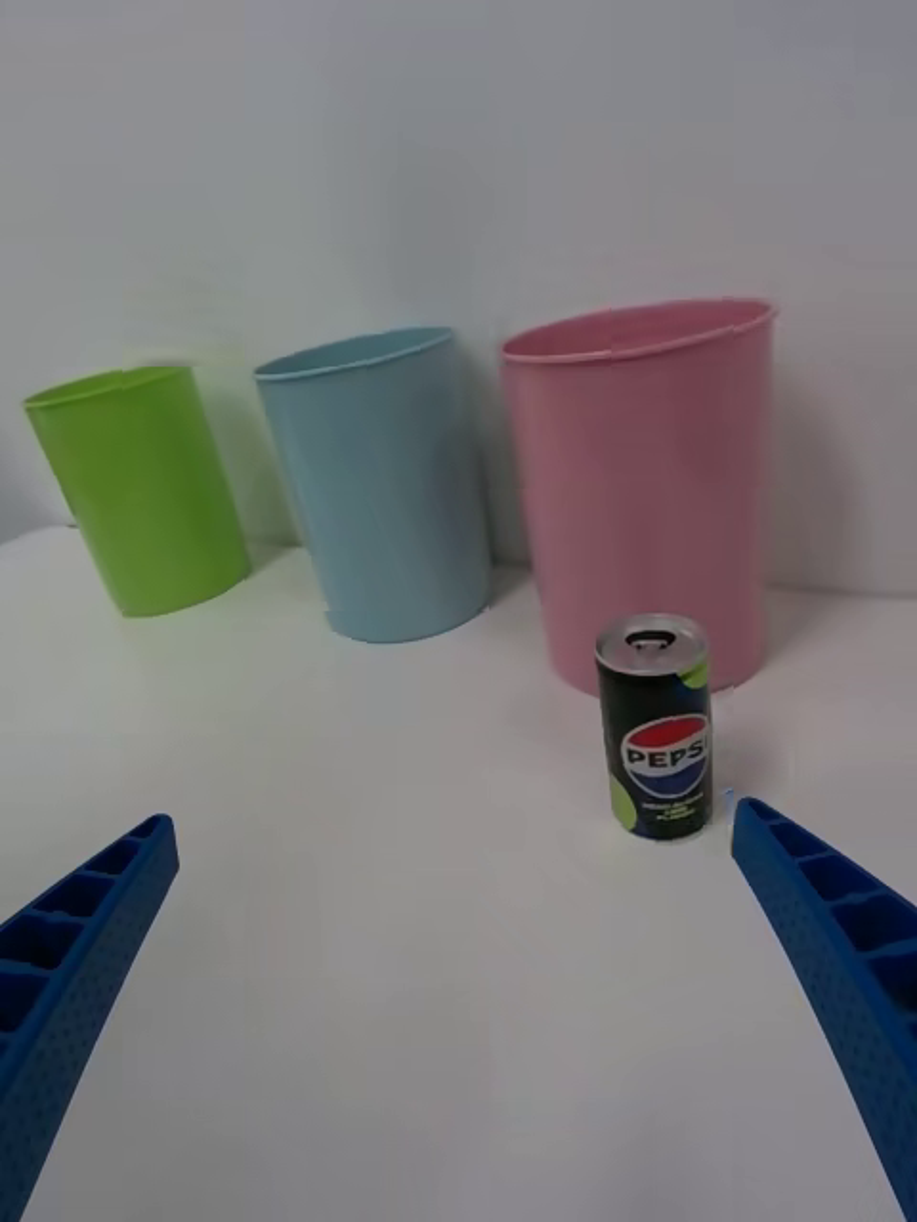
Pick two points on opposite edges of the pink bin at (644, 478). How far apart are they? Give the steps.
Real size ~ 14.2 cm
Opposite edges: (524, 500), (765, 493)
Apparent size = sqrt((765 - 524)**2 + (500 - 493)**2) = 241 px
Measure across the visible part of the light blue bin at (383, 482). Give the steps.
Real size ~ 26.7 cm
Opposite edges: (352, 338), (435, 634)
Apparent size = sqrt((435 - 352)**2 + (634 - 338)**2) = 307 px
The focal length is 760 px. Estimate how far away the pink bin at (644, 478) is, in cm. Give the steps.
Distance = focal length * real size / apparent size = 760 * 14.2 / 241 = 44.8 cm
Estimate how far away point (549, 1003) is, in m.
0.309
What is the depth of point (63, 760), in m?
0.544
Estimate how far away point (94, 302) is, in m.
0.845
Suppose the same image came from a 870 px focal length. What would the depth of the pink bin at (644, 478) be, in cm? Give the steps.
Distance = focal length * real size / apparent size = 870 * 14.2 / 241 = 51.3 cm
